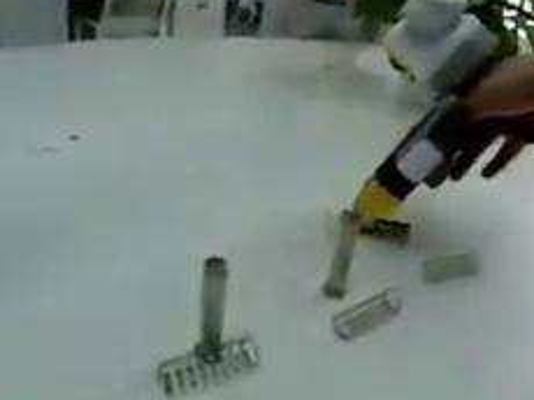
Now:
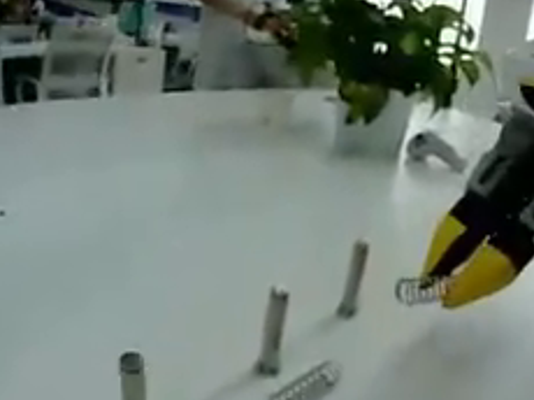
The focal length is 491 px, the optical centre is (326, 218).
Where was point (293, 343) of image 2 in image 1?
[360, 267]
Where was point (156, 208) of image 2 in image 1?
[225, 140]
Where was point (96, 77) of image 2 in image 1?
[155, 20]
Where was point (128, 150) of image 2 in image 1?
[195, 87]
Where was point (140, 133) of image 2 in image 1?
[205, 73]
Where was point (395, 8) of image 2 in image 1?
out of view
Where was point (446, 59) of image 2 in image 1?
[511, 22]
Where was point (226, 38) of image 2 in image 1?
out of view
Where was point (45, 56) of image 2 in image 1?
out of view
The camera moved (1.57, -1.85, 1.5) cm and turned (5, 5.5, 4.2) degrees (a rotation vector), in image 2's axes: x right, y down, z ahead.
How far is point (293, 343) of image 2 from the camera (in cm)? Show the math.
Same point in image 1: (360, 267)
Lens distortion: small
With the camera's turn undone = (360, 267) rotated by (-5, -5.5, -4.2) degrees = (318, 310)
Shift in y = 310 - 343 = -33 px
Pixels from centre = 310 - 218 = 92 px
Depth = (focal length * move down - pixels from centre * move ahead) / shift = (491 * (-1.85) - 92 * 1.5) / (-33) = (-908.35 - 138) / (-33) = -1046.35 / (-33) = 31.7 cm
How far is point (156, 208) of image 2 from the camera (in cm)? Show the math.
Same point in image 1: (225, 140)
Lens distortion: too large to triangulate
Estimated depth ≈ 50.8 cm
